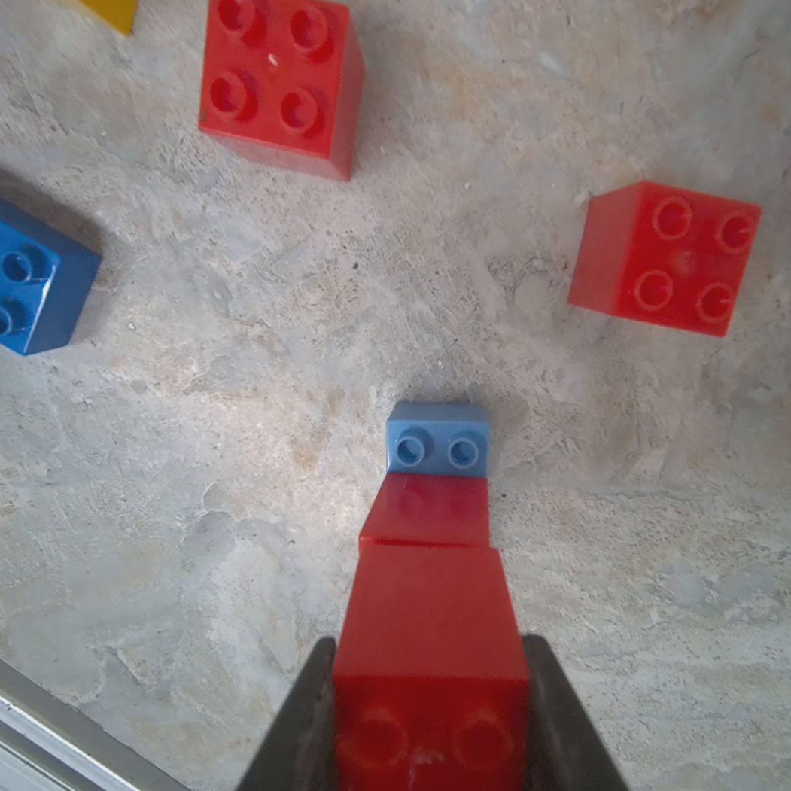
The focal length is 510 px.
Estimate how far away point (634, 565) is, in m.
0.19
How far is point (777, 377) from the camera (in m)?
0.17
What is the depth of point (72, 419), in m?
0.17
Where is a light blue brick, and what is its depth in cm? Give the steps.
Location: (437, 439)
Opposite edges: (387, 436), (489, 441)
Size in the image = sqrt((489 - 387)^2 + (441 - 436)^2) = 102 px
Physical size: about 3.2 cm
Distance from the camera = focal length * physical size / size in the image = 510 * 3.2 / 102 = 16.0 cm
